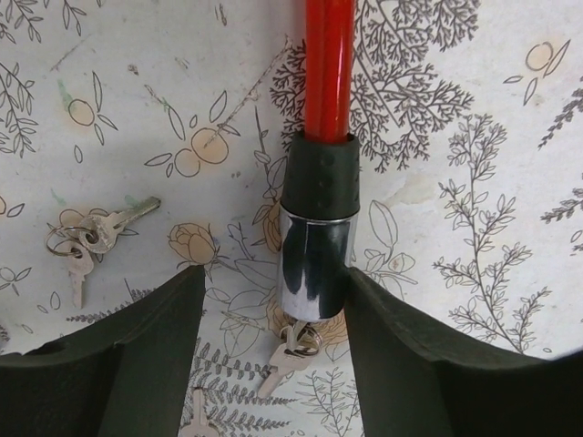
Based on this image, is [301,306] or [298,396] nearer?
[301,306]

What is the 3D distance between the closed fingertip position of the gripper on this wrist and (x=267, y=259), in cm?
0.6

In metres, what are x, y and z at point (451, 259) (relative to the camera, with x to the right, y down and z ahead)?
(0.060, 0.015, 0.148)

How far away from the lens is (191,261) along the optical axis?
0.490 feet

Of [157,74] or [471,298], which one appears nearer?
[157,74]

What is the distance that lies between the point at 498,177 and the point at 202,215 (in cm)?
10.2

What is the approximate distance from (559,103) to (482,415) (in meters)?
0.106

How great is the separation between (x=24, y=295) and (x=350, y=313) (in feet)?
0.438

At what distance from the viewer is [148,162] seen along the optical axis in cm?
13.0

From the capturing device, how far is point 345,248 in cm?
13.1

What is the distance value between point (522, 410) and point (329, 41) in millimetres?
89

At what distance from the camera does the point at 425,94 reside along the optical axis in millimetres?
120

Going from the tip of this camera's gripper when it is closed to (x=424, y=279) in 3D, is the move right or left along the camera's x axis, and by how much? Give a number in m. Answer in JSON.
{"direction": "right", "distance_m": 0.058}

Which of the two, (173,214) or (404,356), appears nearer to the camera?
(404,356)

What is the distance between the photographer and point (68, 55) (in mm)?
115

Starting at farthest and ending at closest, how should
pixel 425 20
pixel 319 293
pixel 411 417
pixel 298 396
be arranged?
pixel 298 396 → pixel 319 293 → pixel 425 20 → pixel 411 417

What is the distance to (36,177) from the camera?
0.437 feet

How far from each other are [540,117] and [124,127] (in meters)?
0.131

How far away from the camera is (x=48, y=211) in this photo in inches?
5.49

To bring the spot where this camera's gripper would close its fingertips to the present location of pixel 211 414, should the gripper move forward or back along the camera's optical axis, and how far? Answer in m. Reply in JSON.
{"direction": "forward", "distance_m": 0.045}

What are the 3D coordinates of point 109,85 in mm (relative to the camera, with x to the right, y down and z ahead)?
(-56, -41, 119)

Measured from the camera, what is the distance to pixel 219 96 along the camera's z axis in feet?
0.395

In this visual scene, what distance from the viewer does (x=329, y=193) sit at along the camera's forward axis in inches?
4.65

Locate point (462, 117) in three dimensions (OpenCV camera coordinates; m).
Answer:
(0.053, -0.031, 0.123)

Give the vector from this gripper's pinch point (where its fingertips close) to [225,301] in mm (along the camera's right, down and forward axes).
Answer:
(-20, 14, 10)

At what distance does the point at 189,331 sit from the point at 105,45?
0.091m

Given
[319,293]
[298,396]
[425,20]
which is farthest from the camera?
[298,396]
